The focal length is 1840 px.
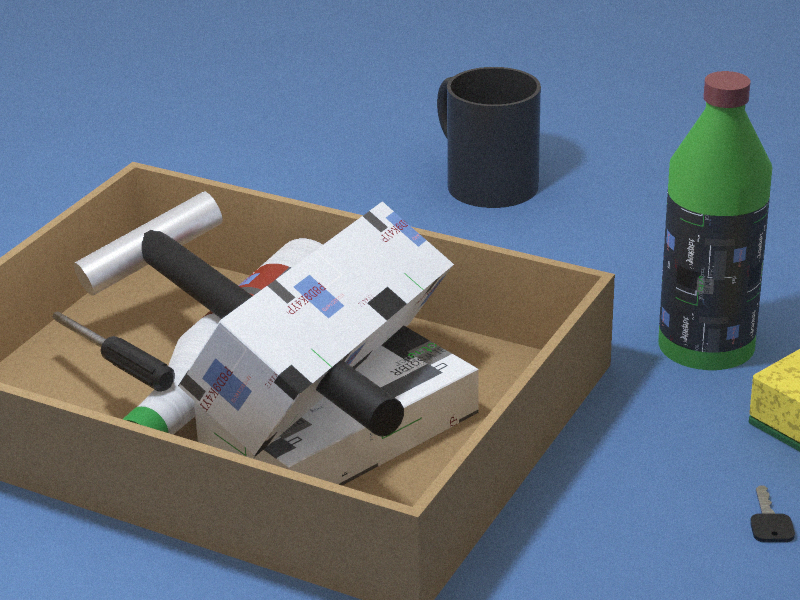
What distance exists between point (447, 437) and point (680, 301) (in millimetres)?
194

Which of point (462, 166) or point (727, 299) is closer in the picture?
point (727, 299)

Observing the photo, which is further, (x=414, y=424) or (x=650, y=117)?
(x=650, y=117)

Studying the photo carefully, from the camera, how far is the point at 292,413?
113.9cm

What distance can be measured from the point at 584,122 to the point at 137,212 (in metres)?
0.43

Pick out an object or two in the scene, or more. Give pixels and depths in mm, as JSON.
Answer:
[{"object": "key", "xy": [770, 521], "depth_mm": 1144}, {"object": "screwdriver", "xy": [125, 356], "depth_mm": 1215}]

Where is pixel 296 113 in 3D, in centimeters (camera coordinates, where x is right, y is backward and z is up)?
(-9.4, -166.8, 16.9)

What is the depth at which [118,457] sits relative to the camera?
1.14 meters

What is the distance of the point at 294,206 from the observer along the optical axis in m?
1.36

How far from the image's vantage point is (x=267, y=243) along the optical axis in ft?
4.57

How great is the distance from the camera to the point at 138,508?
1149mm

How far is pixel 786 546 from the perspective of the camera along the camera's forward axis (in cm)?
112.8

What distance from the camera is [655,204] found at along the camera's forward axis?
1.51 m

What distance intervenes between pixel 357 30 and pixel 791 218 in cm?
53.8

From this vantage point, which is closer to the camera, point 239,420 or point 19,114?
point 239,420

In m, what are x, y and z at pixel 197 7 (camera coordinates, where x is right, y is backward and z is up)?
(-0.208, -1.888, 0.300)

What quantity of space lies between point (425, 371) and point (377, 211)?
11.7 cm

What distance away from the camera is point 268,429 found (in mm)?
1127
